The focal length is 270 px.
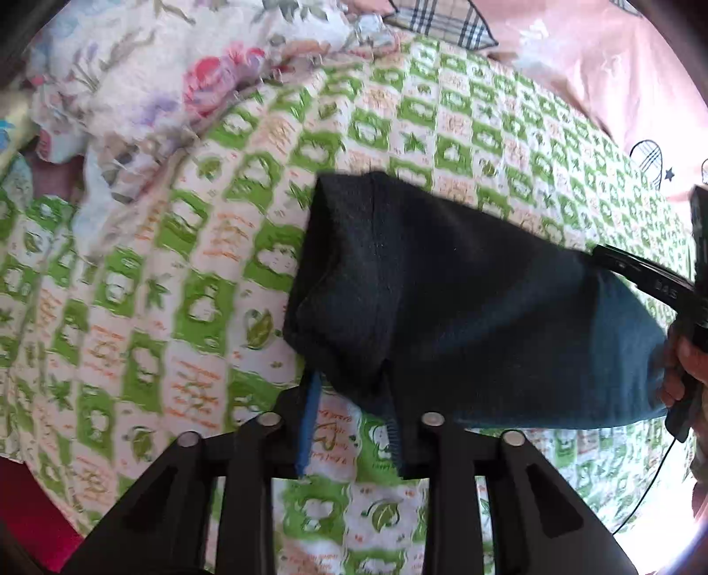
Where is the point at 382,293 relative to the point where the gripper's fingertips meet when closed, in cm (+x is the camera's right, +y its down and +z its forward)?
(1.7, -3.6, 0.0)

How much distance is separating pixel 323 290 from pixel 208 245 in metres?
0.086

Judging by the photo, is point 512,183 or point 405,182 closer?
point 405,182

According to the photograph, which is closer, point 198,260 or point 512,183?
point 198,260

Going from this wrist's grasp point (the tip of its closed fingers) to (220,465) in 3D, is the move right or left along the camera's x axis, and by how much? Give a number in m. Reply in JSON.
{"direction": "left", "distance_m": 0.038}

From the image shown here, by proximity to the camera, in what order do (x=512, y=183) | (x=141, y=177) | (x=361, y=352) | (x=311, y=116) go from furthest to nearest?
(x=512, y=183) > (x=311, y=116) > (x=141, y=177) > (x=361, y=352)

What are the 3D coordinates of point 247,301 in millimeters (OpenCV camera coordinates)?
(-58, 2, 150)

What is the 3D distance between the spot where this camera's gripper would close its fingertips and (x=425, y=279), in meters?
0.062

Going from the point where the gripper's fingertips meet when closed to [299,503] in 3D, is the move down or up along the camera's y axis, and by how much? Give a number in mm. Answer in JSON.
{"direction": "down", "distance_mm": 80}

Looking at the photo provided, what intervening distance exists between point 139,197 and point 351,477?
9.25 inches

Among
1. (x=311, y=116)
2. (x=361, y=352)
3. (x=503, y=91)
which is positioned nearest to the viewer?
(x=361, y=352)

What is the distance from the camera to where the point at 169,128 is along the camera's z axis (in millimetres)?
144

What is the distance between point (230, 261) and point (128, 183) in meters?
0.115

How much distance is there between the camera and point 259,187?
170 mm

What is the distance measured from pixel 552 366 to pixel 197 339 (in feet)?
0.737

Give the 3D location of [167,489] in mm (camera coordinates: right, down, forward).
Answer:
(-48, 51, 47)

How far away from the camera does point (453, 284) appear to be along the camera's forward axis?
14.3cm

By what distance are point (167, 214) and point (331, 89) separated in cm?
19.0

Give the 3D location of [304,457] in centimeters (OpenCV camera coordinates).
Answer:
(-1.3, 4.6, 6.8)

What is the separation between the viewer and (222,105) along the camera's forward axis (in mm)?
177

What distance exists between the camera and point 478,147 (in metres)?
0.222

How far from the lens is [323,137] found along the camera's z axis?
0.193m

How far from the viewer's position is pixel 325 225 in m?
0.135

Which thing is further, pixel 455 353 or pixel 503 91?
pixel 503 91

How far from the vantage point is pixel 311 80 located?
20.6 centimetres

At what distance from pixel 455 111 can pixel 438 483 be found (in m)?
0.316

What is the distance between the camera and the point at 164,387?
12.0 cm
